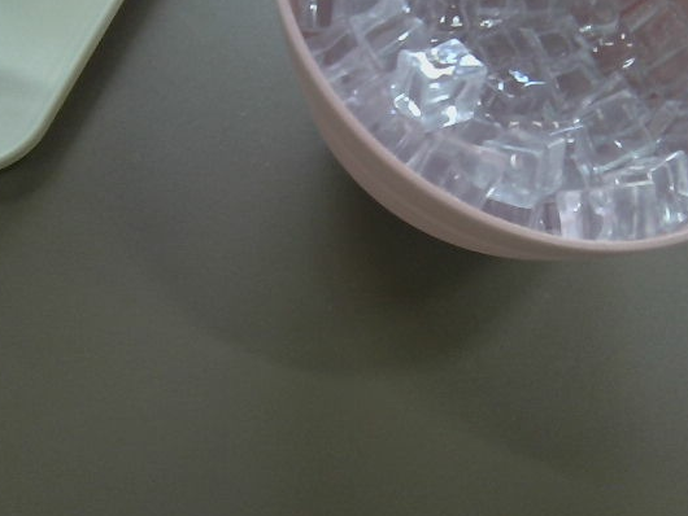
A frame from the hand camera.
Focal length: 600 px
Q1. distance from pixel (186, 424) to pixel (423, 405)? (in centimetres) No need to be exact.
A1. 10 cm.

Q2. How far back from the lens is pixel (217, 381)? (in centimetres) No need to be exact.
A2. 24 cm.

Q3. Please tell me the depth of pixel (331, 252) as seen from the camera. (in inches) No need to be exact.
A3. 10 in.

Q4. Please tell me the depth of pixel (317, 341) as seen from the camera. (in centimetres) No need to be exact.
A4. 25 cm.

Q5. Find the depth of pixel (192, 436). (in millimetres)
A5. 231 mm.

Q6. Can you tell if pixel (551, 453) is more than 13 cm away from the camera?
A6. Yes.

